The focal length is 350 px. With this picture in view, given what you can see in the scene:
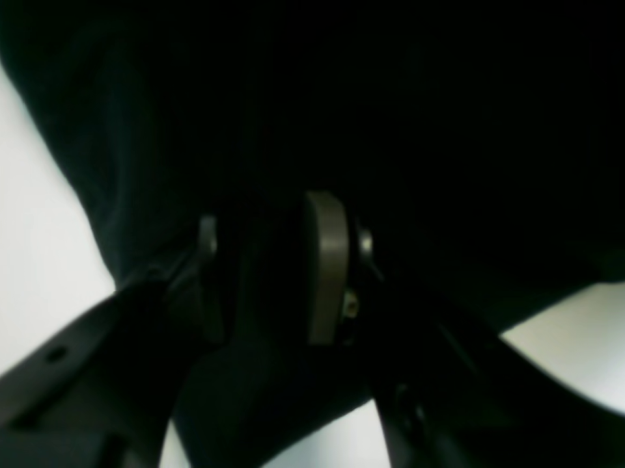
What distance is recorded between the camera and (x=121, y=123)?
4.72 inches

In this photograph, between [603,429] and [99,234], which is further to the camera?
[99,234]

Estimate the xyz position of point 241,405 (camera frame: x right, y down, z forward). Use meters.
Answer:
(-0.025, 0.061, 0.122)

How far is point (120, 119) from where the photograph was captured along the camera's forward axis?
0.120m

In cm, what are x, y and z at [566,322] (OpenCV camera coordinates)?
(9.0, 3.2, 13.3)

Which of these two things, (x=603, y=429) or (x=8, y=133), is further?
(x=8, y=133)

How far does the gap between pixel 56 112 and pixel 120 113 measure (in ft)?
0.084

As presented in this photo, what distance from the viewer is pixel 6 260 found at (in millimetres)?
132

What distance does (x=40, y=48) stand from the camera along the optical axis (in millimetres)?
116

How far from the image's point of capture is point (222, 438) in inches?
4.84

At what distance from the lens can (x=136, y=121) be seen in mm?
118

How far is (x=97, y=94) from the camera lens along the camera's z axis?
12.1cm

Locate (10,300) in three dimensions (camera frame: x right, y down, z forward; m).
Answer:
(-0.124, 0.028, 0.134)

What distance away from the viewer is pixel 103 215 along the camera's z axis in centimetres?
12.7

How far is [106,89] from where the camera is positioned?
12.0 cm

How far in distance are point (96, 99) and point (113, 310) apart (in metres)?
0.092

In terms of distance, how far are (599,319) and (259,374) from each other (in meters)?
0.122

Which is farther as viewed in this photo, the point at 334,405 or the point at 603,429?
the point at 334,405

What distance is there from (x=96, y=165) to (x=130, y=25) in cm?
5.0

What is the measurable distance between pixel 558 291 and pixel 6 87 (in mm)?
214
